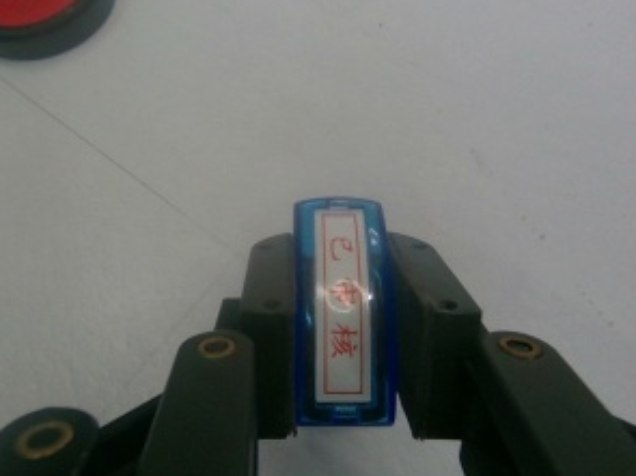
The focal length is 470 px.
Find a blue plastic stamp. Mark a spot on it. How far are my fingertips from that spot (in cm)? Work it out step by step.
Where the fingertips would meet: at (333, 274), depth ≈ 11.2 cm
Blue plastic stamp: at (346, 317), depth ≈ 9.0 cm
Ahead = object depth − fingertip depth = 9.0 − 11.2 = -2.2 cm
Right of the fingertips ≈ 0.1 cm
Down from the fingertips ≈ 0.7 cm
Distance = √(ahead² + right² + down²) = √((-2.2)² + 0.1² + 0.7²) = 2.3 cm
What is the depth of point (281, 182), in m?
0.176
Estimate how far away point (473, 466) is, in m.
0.073
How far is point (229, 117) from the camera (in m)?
0.188
